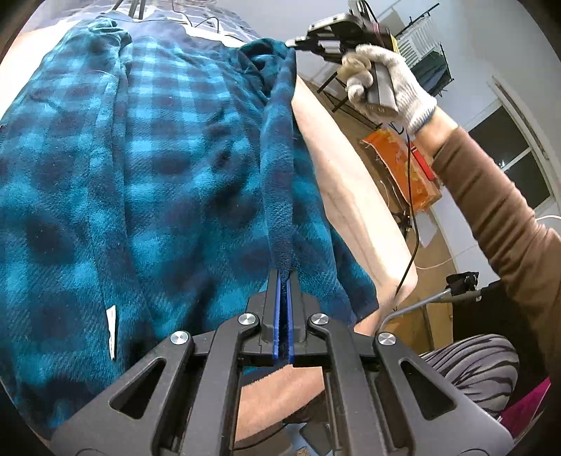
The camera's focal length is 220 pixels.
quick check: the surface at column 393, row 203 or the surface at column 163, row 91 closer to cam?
surface at column 163, row 91
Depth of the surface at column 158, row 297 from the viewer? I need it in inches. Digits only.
4.7
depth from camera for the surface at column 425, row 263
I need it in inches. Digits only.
64.2
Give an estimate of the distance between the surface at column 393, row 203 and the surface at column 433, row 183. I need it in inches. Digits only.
32.0
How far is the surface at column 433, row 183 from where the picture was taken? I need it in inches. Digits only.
73.7
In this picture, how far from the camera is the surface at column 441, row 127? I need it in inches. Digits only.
7.1
